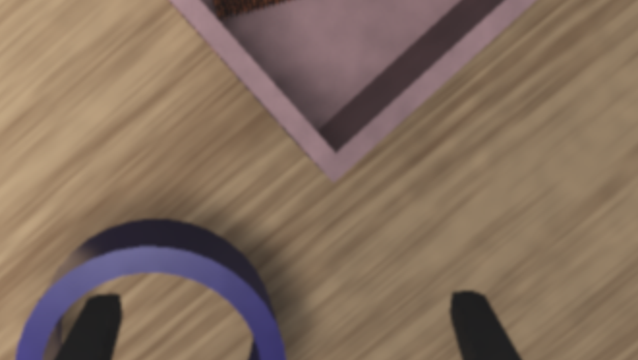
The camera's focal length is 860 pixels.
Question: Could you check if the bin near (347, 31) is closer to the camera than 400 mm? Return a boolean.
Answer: true

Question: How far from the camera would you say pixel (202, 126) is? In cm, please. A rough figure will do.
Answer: roughly 33 cm

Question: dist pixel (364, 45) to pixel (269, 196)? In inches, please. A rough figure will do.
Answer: roughly 3 in

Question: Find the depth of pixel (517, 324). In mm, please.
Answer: roughly 358 mm

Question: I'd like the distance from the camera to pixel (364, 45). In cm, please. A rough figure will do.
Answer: roughly 33 cm

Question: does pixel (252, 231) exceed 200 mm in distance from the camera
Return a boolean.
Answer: true

